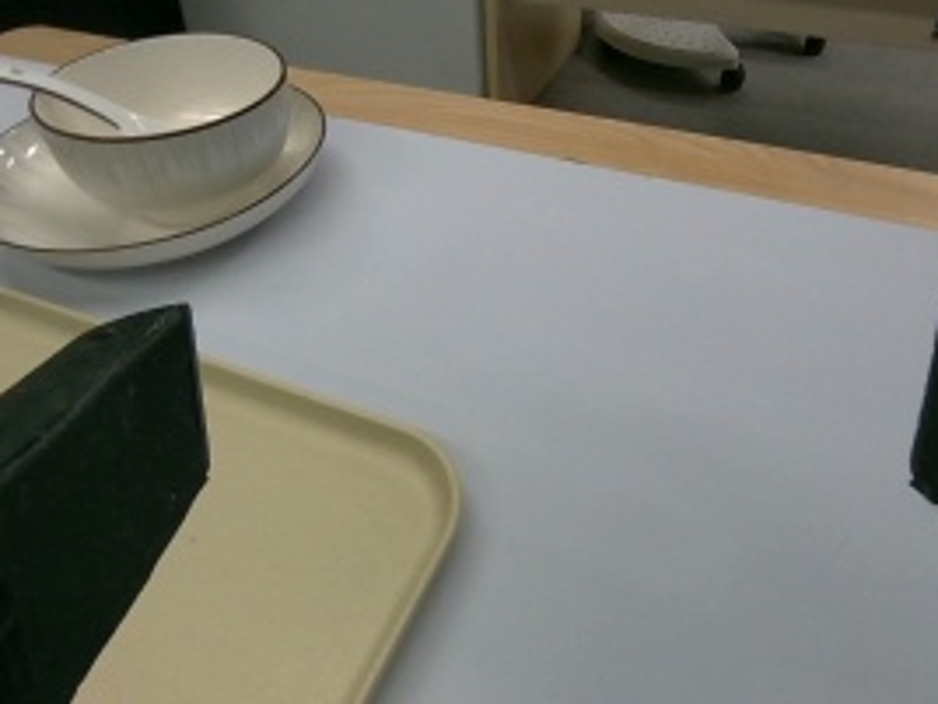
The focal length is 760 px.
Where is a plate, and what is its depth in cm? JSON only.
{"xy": [22, 204], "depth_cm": 38.8}
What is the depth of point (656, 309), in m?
0.326
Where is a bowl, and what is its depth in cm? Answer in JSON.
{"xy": [197, 82], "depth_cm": 39.7}
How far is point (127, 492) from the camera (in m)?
0.073
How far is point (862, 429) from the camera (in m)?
0.274
